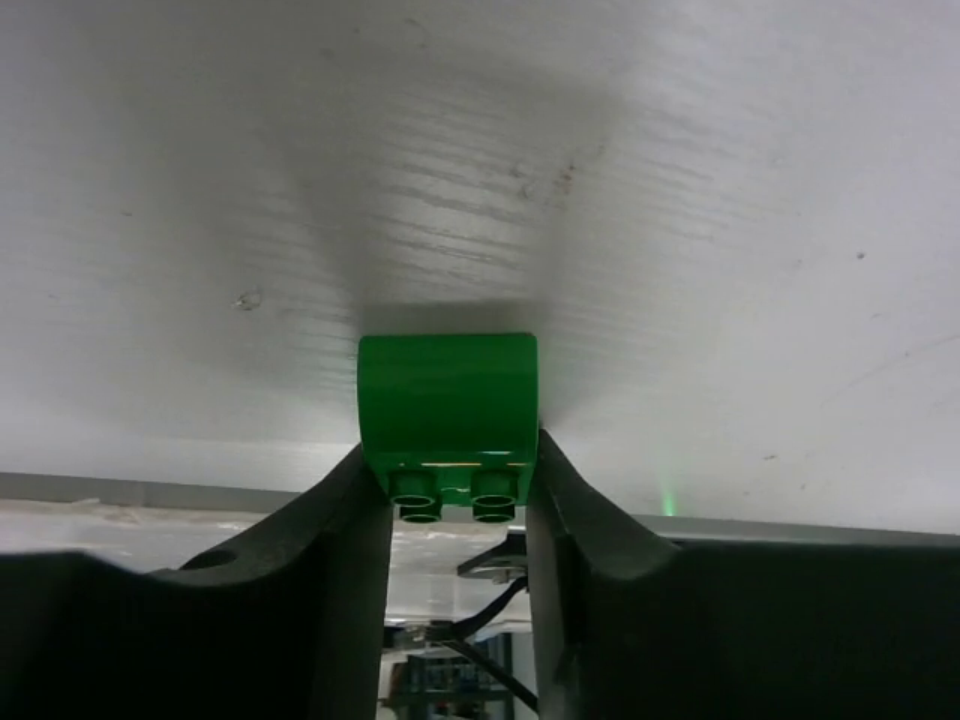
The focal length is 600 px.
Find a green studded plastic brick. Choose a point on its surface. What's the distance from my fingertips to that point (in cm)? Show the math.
Where the fingertips would meet: pixel (462, 441), depth ≈ 14.9 cm
Green studded plastic brick: pixel (447, 401), depth ≈ 10.0 cm
Ahead = object depth - fingertip depth = 10.0 - 14.9 = -4.9 cm
Right of the fingertips ≈ -0.1 cm
Down from the fingertips ≈ -1.3 cm
Total distance = √(ahead² + right² + down²) = √((-4.9)² + (-0.1)² + (-1.3)²) = 5.1 cm
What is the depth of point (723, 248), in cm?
8.2
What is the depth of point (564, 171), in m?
0.069
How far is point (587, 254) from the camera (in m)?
0.083
